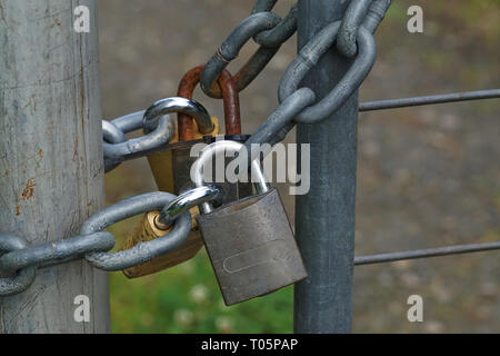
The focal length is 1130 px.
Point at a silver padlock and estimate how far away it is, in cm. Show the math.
Position in the image: (248, 237)
Edge pixels: (215, 142), (268, 293)
Apparent span = √((268 - 215)² + (293 - 142)²) = 160 px
Real span ≈ 8.8 cm
Distance = focal length × real span / apparent span = 1130 × 8.8 / 160 = 62.1 cm
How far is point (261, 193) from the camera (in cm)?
62.9
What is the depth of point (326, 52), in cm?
61.7
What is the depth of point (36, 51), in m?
0.570
